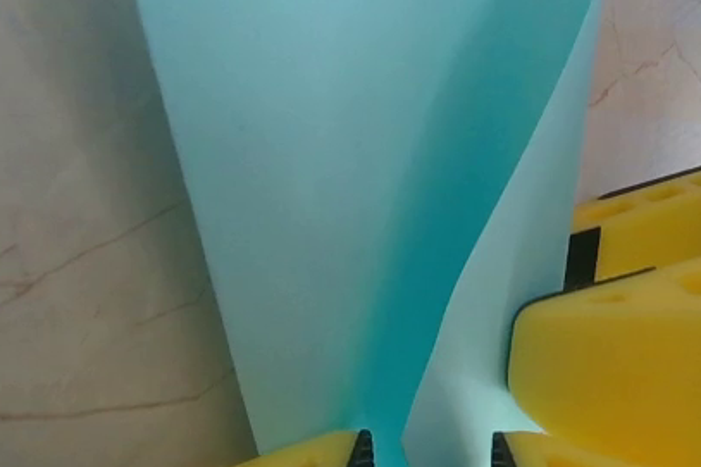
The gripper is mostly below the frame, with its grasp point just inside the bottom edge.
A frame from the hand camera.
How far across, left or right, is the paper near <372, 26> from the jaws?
I'd say 0.7 cm left.

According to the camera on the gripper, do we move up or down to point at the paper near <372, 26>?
That's a move up.

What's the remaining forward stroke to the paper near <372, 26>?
Roughly 1.9 cm.

